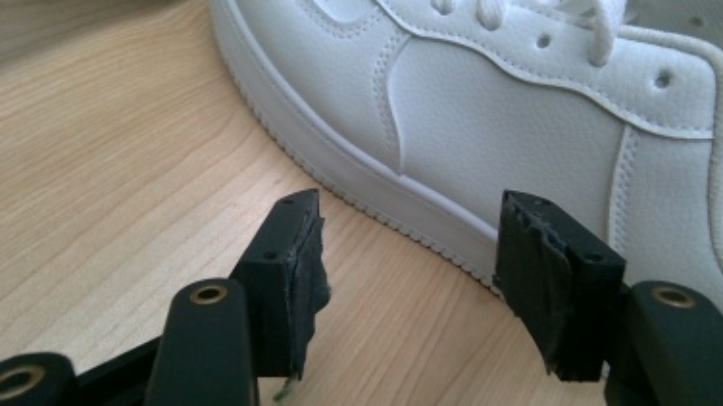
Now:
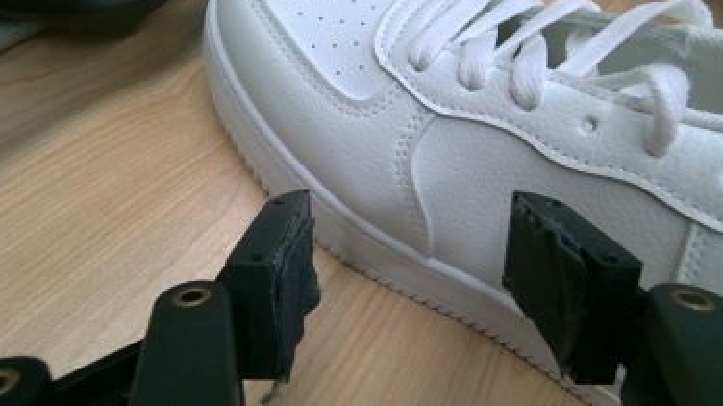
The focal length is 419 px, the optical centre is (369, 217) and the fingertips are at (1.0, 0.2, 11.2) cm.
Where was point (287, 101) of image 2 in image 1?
[280, 23]
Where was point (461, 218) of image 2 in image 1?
[429, 133]
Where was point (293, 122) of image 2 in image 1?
[284, 43]
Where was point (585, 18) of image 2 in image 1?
out of view
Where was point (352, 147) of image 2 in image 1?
[336, 65]
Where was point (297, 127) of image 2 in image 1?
[287, 48]
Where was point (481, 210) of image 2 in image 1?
[448, 125]
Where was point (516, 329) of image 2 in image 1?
[479, 254]
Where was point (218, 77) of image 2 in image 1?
[219, 7]
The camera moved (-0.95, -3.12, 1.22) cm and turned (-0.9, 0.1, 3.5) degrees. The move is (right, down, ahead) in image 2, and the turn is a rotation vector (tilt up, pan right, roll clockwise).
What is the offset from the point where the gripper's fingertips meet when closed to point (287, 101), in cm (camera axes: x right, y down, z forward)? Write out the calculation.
Match in image 1: (280, 23)
Lens distortion: small
With the camera's turn undone = (280, 23) rotated by (0.9, -0.1, -3.5) degrees = (267, 21)
Parallax in y = 21 − 101 = -80 px
Pixels from centre = 21 − 217 = -196 px
Depth = (focal length × move down − pixels from centre × move ahead) ÷ parallax = (419 × (-3.12) − (-196) × 1.22) ÷ (-80) = (-1307.28 − (-239.12)) ÷ (-80) = -1068.16 ÷ (-80) = 13.4 cm
Right of the camera = (x − centre x) × depth ÷ focal length = (287 − 369) × 13.4 ÷ 419 = -2.6 cm
Down from the camera = (y − centre y) × depth ÷ focal length = (101 − 217) × 13.4 ÷ 419 = -3.7 cm
From the fingertips = (right, down, depth) − fingertips = (-2.6, -3.7, 13.4) − (1.0, 0.2, 11.2) = (-3.6, -3.9, 2.2) cm
Between the fingers? no
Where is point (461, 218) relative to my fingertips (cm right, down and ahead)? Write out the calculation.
Match in image 1: (429, 133)
Lens distortion: small
With the camera's turn undone = (429, 133) rotated by (0.9, -0.1, -3.5) degrees = (423, 123)
Parallax in y = 123 − 218 = -95 px
Pixels from centre = 123 − 217 = -94 px
Depth = (focal length × move down − pixels from centre × move ahead) ÷ parallax = (419 × (-3.12) − (-94) × 1.22) ÷ (-95) = (-1307.28 − (-114.68)) ÷ (-95) = -1192.6 ÷ (-95) = 12.6 cm
Right of the camera = (x − centre x) × depth ÷ focal length = (461 − 369) × 12.6 ÷ 419 = 2.8 cm
Down from the camera = (y − centre y) × depth ÷ focal length = (218 − 217) × 12.6 ÷ 419 = 0.0 cm
From the fingertips = (right, down, depth) − fingertips = (2.8, 0.0, 12.6) − (1.0, 0.2, 11.2) = (1.8, -0.2, 1.4) cm
Between the fingers? maybe
